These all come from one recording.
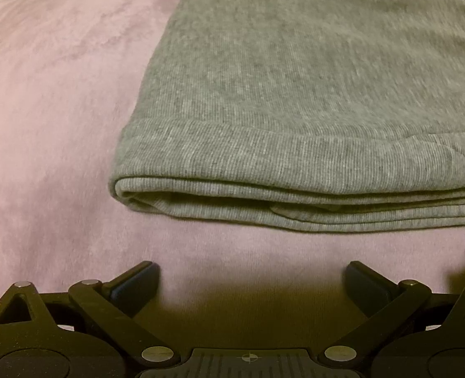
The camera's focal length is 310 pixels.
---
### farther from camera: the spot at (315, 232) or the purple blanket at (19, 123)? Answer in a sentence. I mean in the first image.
Given the spot at (315, 232) and the purple blanket at (19, 123), the farther one from the lens is the purple blanket at (19, 123).

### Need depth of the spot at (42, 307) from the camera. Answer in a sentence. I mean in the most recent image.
From the lens, the spot at (42, 307) is about 7.5 cm away.

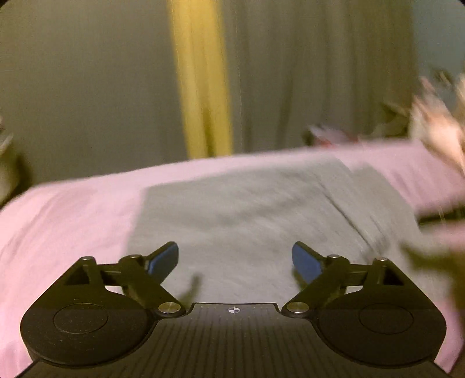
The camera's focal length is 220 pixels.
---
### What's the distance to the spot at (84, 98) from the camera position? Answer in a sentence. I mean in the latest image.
The distance from the camera to the spot at (84, 98) is 96.2 cm.

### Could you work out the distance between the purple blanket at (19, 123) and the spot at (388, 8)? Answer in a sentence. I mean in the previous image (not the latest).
As the crow flies, the purple blanket at (19, 123) to the spot at (388, 8) is 34.1 cm.

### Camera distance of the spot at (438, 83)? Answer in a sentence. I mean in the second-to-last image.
The distance between the camera and the spot at (438, 83) comes out to 19.4 cm.

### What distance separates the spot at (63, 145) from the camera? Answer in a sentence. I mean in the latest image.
Looking through the camera, the spot at (63, 145) is about 108.7 cm away.

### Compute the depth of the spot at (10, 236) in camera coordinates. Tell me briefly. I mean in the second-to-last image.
The spot at (10, 236) sits 16.8 cm from the camera.

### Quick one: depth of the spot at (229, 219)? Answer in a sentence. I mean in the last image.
The spot at (229, 219) lies at roughly 28.1 cm from the camera.

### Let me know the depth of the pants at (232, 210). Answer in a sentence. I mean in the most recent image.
The distance between the lens and the pants at (232, 210) is 29.4 cm.

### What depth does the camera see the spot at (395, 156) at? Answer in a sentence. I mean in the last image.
The distance between the camera and the spot at (395, 156) comes out to 49.4 cm.

